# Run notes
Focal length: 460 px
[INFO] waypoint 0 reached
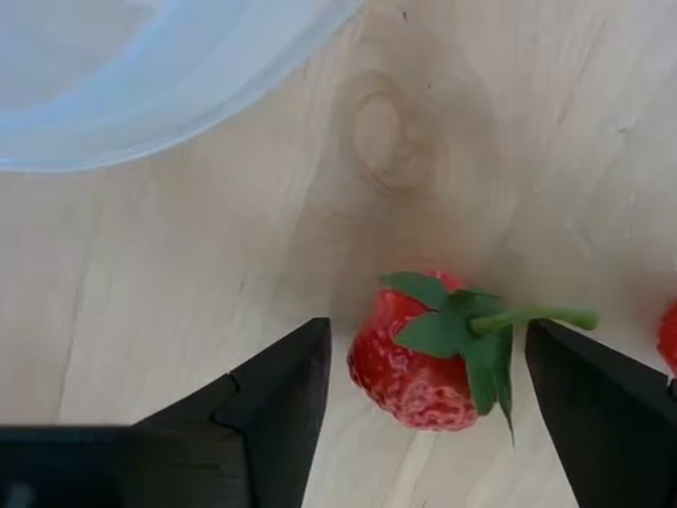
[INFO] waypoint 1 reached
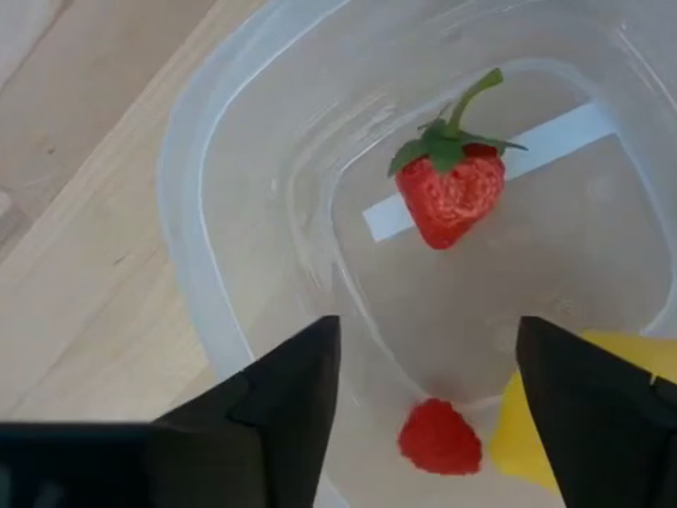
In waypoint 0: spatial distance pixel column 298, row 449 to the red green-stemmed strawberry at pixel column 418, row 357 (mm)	29
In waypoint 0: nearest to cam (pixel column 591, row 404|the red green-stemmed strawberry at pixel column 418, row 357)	pixel column 591, row 404
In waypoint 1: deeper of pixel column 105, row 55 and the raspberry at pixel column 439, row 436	pixel column 105, row 55
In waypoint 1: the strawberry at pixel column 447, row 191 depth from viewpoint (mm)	128
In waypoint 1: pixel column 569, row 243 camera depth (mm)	152
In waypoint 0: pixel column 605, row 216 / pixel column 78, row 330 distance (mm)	136
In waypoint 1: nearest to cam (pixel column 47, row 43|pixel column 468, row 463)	pixel column 468, row 463
